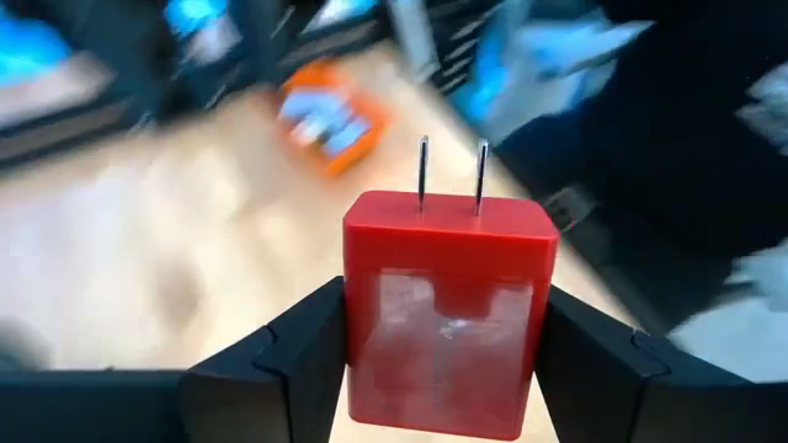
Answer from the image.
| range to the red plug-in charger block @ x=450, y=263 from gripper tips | 2.7 cm |
